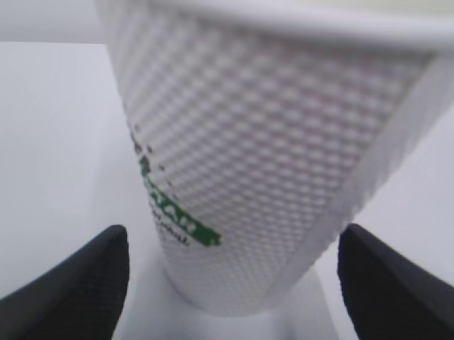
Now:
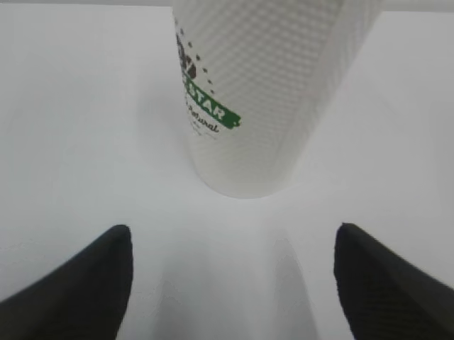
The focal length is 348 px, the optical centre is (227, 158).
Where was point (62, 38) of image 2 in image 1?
[19, 81]
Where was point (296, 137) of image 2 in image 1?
[307, 254]
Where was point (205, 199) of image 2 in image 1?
[174, 320]
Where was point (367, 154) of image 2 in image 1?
[395, 243]
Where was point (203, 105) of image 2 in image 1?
[165, 209]
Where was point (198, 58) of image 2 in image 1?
[150, 150]
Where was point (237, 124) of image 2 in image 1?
[216, 242]
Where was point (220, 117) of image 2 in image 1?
[190, 230]
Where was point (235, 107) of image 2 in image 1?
[211, 223]
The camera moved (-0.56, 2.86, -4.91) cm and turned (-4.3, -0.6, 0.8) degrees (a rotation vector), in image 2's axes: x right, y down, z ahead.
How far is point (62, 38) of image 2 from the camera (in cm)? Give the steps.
In image 1: (19, 81)
Lens distortion: small
Corrected for the turn = (19, 81) rotated by (4.3, 0.6, -0.8) degrees = (19, 57)
Shift in x = 19 − 62 = -43 px
Pixels from centre = 19 − 227 = -208 px
Depth = (focal length × move right − pixels from centre × move ahead) / shift = (348 × (-0.56) − (-208) × (-4.91)) / (-43) = (-194.88 − 1021.28) / (-43) = -1216.16 / (-43) = 28.3 cm
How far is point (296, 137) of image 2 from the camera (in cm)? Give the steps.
In image 1: (307, 254)
Lens distortion: small
Corrected for the turn = (307, 254) rotated by (4.3, 0.6, -0.8) degrees = (311, 225)
Shift in y = 225 − 137 = 88 px
Pixels from centre = 225 − 158 = 67 px
Depth = (focal length × move down − pixels from centre × move ahead) / shift = (348 × 2.86 − 67 × (-4.91)) / 88 = (995.28 − (-328.97)) / 88 = 1324.25 / 88 = 15.0 cm
